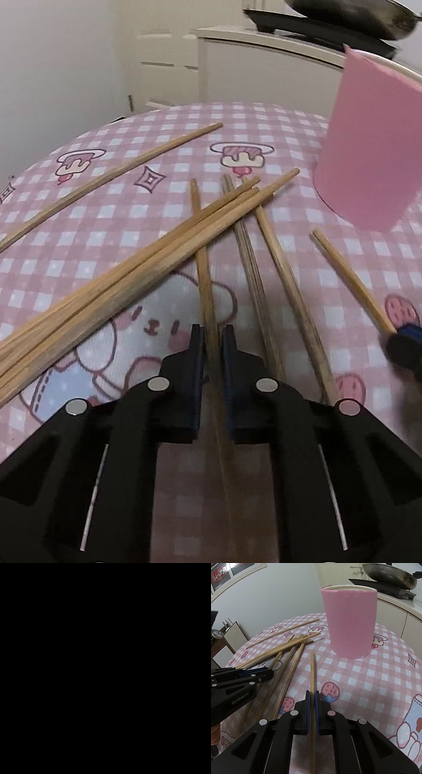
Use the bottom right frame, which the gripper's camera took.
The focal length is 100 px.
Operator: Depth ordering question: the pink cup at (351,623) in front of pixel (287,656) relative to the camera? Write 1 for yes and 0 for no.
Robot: 1
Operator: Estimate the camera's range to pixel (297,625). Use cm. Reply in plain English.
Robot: The camera is separated from pixel (297,625) by 27.0 cm.
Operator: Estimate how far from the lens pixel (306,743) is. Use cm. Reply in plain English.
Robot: Pixel (306,743) appears at a camera distance of 9.3 cm.
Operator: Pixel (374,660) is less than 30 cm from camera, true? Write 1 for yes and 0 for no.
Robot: 1
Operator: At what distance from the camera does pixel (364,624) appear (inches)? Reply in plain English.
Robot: Measured from the camera, pixel (364,624) is 4.4 in away.
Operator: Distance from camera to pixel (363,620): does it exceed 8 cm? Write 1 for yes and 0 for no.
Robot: 1
